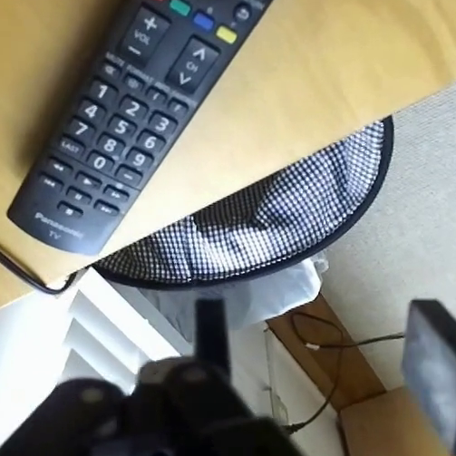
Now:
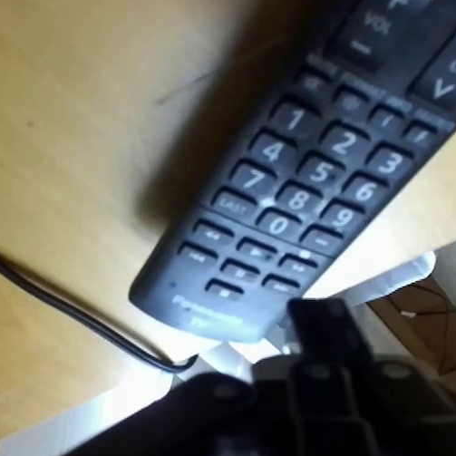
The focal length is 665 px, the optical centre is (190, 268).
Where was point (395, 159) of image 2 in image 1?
[165, 121]
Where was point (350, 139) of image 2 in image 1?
[136, 106]
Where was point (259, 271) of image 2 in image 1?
[91, 196]
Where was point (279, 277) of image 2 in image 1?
[105, 202]
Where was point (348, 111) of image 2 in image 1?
[133, 88]
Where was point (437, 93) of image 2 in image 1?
[182, 81]
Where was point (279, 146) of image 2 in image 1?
[95, 108]
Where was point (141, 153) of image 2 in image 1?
[17, 115]
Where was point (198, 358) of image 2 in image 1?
[70, 284]
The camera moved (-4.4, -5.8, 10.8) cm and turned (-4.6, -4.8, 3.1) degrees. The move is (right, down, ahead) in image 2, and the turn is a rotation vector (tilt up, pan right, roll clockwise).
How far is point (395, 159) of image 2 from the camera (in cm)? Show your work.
Same point in image 1: (165, 121)
Lens distortion: small
Corrected for the turn = (165, 121) rotated by (4.6, 4.8, -3.1) degrees = (211, 64)
Disparity in x = 211 - 395 = -184 px
Pixels from centre = 211 - 190 = 21 px
Depth = (focal length × move right - pixels from centre × move ahead) / disparity = (665 × (-4.4) - 21 × 10.8) / (-184) = (-2926 - 226.8) / (-184) = -3152.8 / (-184) = 17.1 cm
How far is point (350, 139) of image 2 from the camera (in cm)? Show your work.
Same point in image 1: (136, 106)
Lens distortion: small
Corrected for the turn = (136, 106) rotated by (4.6, 4.8, -3.1) degrees = (181, 51)
Disparity in x = 181 - 350 = -169 px
Pixels from centre = 181 - 190 = -9 px
Depth = (focal length × move right - pixels from centre × move ahead) / disparity = (665 × (-4.4) - (-9) × 10.8) / (-169) = (-2926 - (-97.2)) / (-169) = -2828.8 / (-169) = 16.7 cm
